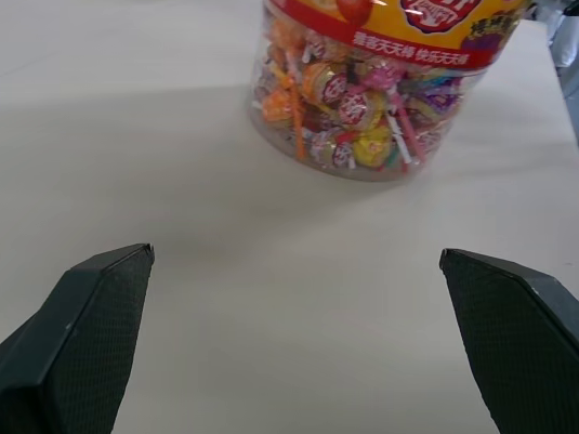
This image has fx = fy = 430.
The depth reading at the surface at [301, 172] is 23.6 cm.
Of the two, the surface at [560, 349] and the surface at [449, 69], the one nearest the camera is the surface at [560, 349].
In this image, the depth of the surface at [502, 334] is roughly 7.7 cm.
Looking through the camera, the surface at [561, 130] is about 35.3 cm away.
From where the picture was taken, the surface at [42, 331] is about 5.9 cm away.
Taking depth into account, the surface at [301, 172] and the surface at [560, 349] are 18.1 cm apart.
